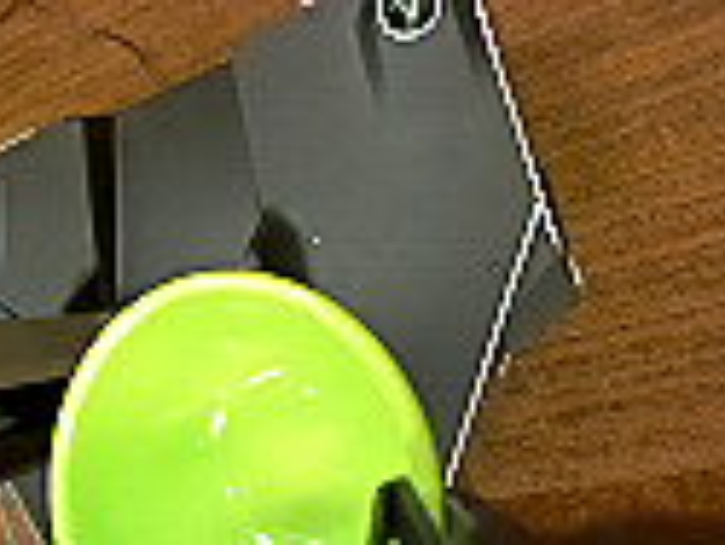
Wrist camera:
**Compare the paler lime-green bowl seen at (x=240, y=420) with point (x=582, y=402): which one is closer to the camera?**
The paler lime-green bowl seen at (x=240, y=420) is in front.

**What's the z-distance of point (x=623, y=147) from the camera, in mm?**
The depth is 636 millimetres.

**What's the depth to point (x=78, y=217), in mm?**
539 millimetres.

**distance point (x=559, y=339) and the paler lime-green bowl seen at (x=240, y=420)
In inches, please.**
About 21.8 inches, straight-line.

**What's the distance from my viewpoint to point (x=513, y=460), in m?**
About 0.674 metres from the camera.

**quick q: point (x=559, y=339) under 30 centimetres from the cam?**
no

